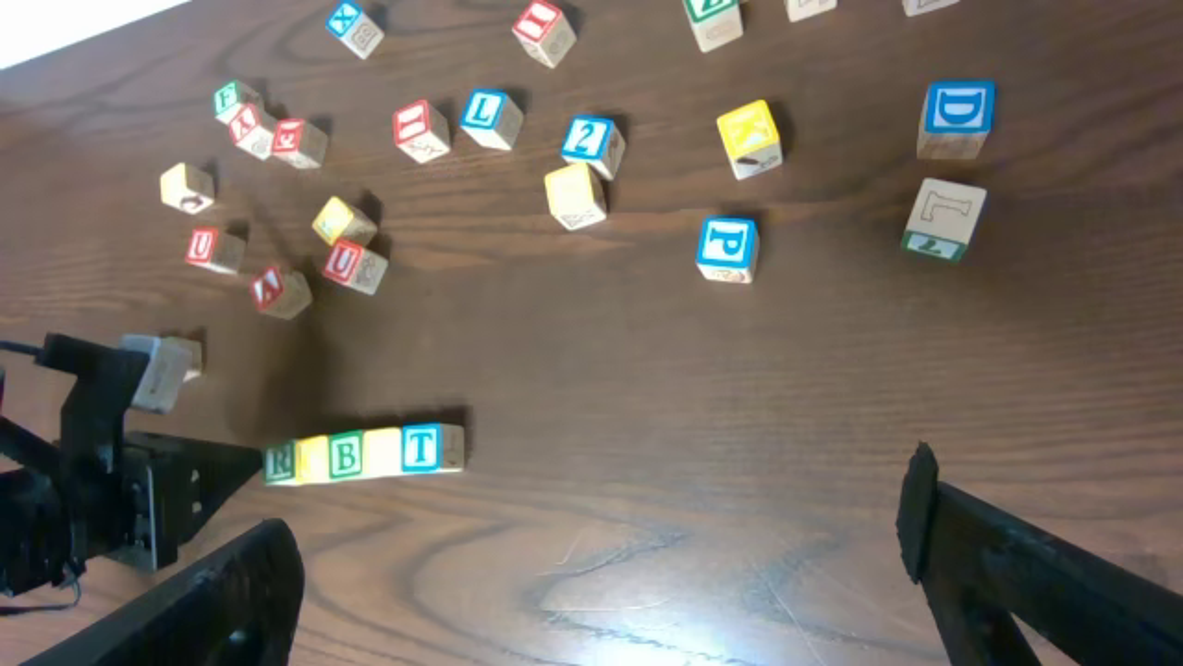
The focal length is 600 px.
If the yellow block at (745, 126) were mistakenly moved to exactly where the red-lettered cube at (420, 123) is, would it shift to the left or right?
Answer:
Left.
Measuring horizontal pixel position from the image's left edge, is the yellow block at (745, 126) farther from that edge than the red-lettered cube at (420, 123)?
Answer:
Yes.
